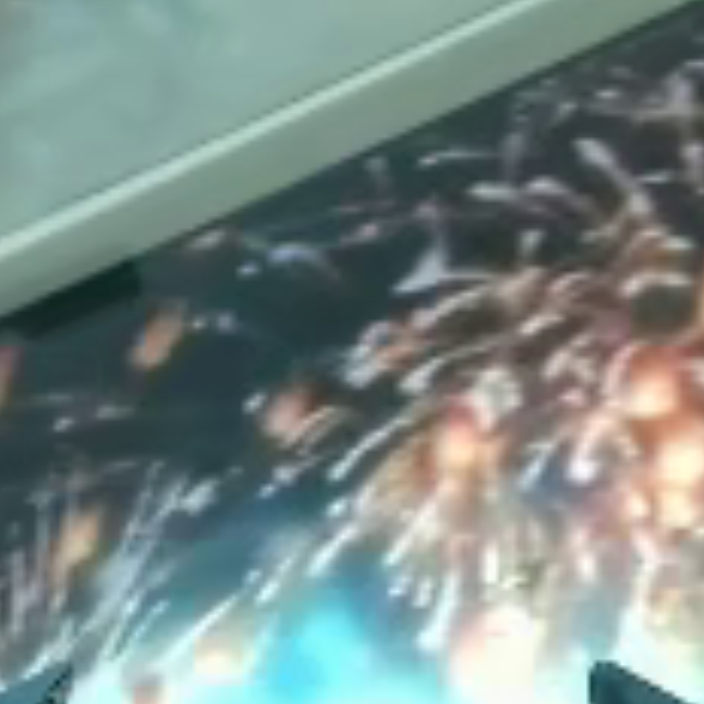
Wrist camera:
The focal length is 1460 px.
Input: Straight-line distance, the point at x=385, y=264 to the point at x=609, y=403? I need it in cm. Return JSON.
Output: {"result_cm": 19.1}
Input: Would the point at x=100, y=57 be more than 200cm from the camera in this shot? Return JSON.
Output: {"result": true}
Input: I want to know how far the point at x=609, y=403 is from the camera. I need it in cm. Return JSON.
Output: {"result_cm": 75.3}
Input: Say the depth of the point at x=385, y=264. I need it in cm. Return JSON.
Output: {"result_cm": 88.6}
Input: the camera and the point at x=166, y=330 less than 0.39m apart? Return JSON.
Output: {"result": false}
